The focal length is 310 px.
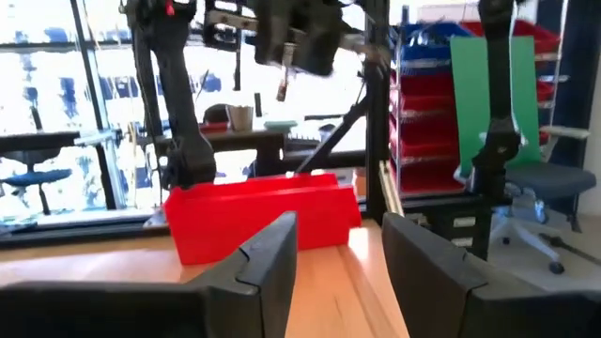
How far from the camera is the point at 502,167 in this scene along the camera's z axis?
59.4 cm

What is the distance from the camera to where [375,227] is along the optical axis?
0.55 meters

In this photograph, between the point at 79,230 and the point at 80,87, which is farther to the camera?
the point at 80,87

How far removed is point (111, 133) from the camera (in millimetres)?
2085

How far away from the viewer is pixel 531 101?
6.126ft

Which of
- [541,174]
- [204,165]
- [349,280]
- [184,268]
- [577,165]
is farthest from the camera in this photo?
[577,165]

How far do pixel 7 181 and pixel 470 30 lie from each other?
12.929 ft

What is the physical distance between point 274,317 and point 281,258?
0.01 m

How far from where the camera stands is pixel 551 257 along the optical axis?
1.76m

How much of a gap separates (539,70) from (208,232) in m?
2.54

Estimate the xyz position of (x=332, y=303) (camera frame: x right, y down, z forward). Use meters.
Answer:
(0.035, 0.154, 0.355)

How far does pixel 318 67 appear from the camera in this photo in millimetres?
273

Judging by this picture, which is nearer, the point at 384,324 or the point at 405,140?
the point at 384,324

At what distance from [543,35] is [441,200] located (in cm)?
219.6

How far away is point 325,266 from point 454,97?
1.75 metres

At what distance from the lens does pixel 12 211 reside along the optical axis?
2.80 metres

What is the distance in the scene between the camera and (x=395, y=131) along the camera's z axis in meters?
2.15

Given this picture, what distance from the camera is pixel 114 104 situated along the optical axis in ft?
9.55

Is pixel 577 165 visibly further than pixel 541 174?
Yes

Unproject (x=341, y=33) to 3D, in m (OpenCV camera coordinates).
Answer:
(0.034, -0.125, 0.274)

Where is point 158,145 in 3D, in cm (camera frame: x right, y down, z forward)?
(-42.1, -7.5, 88.1)

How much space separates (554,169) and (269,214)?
2067 millimetres

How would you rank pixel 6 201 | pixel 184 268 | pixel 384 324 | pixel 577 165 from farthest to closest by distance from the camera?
pixel 6 201
pixel 577 165
pixel 184 268
pixel 384 324
